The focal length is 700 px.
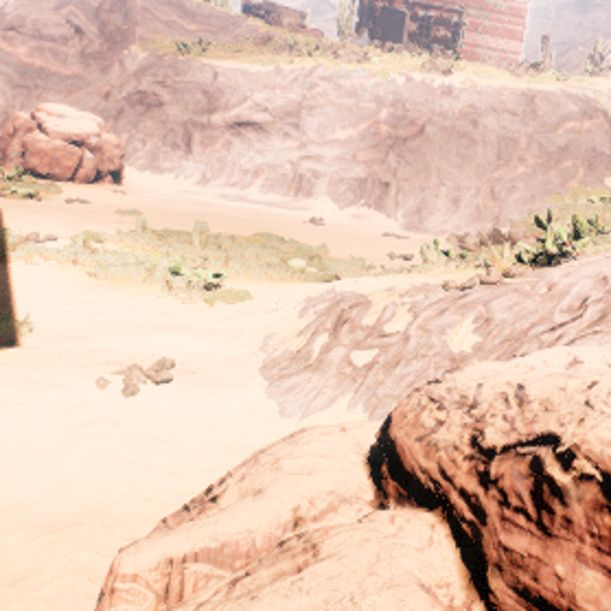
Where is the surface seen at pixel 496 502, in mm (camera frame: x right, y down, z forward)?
(676, 686, 2442)

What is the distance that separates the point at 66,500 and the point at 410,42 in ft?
130

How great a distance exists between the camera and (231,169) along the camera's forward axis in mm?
25214

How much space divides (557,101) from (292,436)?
24.4 m

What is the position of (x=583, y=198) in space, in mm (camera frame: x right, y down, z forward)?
(8983, -3492, 21194)

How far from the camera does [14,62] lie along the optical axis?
30.3 m

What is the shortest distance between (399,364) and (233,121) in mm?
21423

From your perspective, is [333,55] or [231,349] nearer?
[231,349]

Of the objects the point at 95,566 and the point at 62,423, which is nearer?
the point at 95,566

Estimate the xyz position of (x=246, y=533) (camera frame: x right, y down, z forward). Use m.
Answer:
(-0.20, 0.89, 2.99)

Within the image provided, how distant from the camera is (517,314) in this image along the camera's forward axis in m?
5.61

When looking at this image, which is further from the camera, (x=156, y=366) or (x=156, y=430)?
(x=156, y=366)

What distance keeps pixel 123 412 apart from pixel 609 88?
2627 cm

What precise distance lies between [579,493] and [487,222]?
2063cm

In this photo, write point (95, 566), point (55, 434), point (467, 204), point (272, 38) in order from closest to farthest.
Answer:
point (95, 566)
point (55, 434)
point (467, 204)
point (272, 38)

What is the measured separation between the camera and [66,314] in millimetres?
8740

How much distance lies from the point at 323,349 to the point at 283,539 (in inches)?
154

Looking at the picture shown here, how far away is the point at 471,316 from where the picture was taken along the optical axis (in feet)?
19.5

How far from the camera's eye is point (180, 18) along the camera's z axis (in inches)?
1343

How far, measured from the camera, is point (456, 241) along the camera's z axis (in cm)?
1163

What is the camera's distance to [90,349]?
7.67m

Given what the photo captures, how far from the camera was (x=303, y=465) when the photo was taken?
3.52 metres

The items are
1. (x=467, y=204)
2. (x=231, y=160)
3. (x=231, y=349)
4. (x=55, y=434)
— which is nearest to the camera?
(x=55, y=434)
